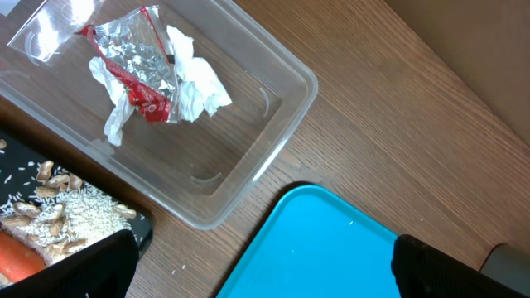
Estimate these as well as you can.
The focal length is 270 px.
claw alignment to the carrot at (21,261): 261 mm left and 160 mm down
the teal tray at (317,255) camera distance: 365 mm
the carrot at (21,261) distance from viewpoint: 284 mm
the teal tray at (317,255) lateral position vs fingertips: 70 mm right
